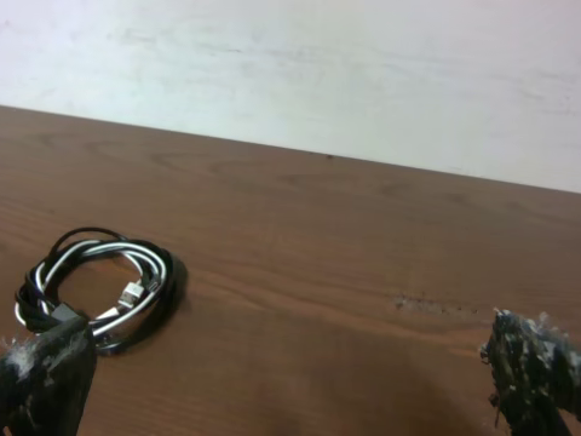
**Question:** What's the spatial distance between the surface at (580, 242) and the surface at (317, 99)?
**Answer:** 37.4 cm

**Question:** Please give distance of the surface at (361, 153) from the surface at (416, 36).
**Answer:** 17.3 cm

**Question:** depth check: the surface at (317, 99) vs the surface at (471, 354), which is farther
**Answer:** the surface at (317, 99)

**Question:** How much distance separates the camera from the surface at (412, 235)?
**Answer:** 44.1 cm

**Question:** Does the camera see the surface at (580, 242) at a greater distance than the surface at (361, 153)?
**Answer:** no

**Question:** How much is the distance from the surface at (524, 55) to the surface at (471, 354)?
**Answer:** 39.2 cm

